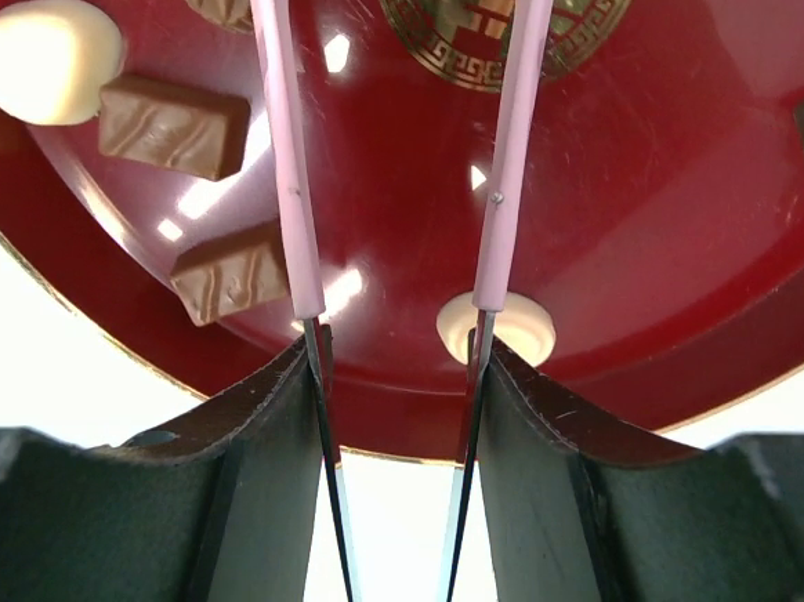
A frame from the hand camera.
For alignment with the dark chocolate near [162, 124], the direction of travel is left.
Centering the tool tip on the red plate near [677, 250] calls for a sideways translation of 9.1 centimetres to the right.
Taken left-right from the claw, the cream-white chocolate near [42, 57] is located 8.7 centimetres to the left.
To be level with the cream-white chocolate near [42, 57], the gripper must still advance 4.2 centimetres.
